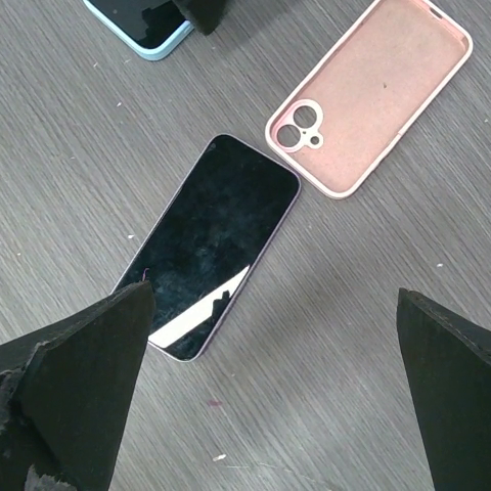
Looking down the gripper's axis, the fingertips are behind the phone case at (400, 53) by 0.222 m.
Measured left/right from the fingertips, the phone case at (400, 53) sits 0.087 m right.
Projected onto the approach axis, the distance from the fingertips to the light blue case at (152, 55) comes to 0.218 m.
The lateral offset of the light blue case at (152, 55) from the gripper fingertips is 0.088 m left.
